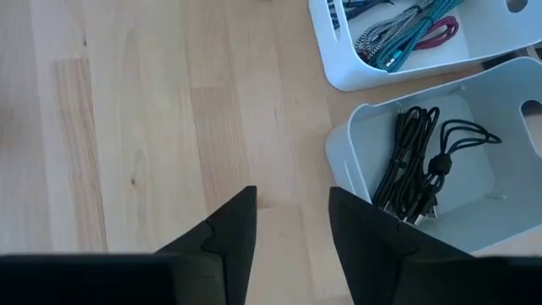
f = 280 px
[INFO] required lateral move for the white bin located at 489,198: right
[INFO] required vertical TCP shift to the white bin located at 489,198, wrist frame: 4 inches down
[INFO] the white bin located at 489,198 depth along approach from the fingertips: 6 inches
